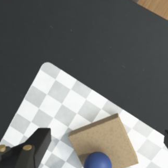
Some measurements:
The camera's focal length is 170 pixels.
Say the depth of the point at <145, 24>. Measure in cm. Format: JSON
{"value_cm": 32.1}

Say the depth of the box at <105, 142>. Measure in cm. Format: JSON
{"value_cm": 34.5}

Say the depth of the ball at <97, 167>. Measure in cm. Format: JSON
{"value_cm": 30.0}

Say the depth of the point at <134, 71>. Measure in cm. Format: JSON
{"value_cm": 33.9}

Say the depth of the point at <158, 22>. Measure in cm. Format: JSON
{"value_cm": 31.6}

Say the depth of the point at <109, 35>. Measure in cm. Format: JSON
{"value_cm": 33.6}

